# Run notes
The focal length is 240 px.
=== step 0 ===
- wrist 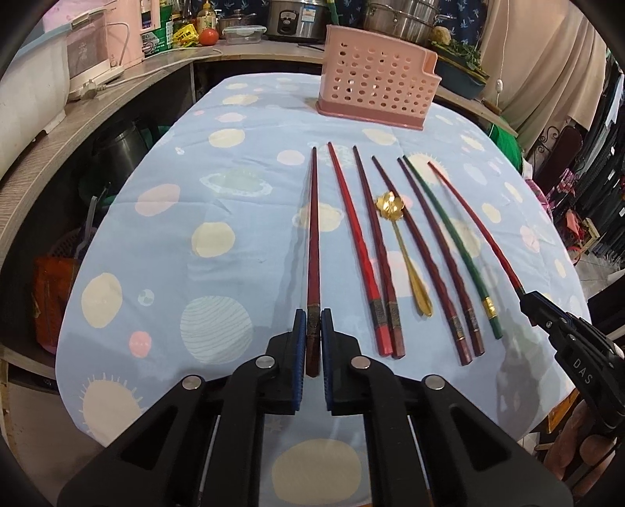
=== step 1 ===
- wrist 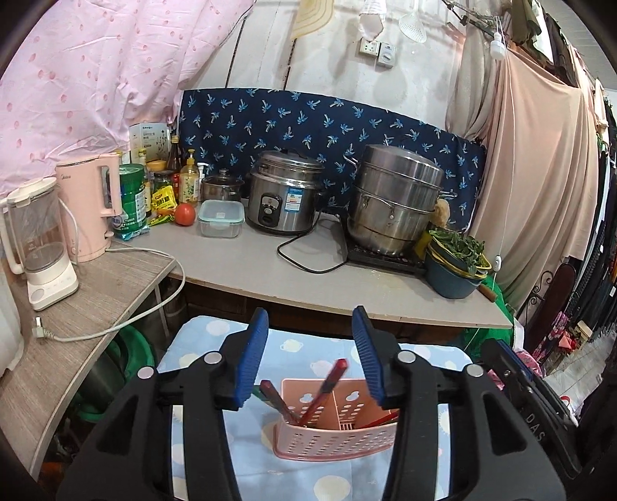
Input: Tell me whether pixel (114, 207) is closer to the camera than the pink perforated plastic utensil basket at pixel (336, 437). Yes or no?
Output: no
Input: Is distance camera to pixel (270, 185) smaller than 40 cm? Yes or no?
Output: no
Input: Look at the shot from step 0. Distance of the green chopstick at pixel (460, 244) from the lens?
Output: The depth is 20.1 cm.
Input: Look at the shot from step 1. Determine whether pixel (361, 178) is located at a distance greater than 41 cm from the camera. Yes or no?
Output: yes
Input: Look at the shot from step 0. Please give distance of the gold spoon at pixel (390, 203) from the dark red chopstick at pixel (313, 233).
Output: Estimated: 8.1 cm.
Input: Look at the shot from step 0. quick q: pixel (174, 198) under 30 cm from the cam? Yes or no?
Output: yes
